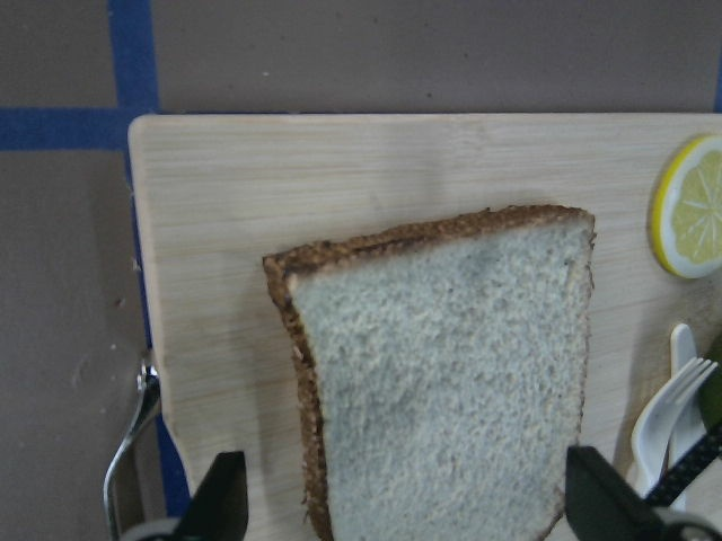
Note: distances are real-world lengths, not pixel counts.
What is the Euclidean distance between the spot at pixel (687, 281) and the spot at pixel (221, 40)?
0.21 meters
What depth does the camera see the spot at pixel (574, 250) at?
0.17 meters
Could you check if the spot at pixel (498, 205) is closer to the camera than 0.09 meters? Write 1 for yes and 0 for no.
0
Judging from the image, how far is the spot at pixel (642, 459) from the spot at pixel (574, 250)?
0.12 meters
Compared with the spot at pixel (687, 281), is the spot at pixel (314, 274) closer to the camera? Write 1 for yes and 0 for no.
1
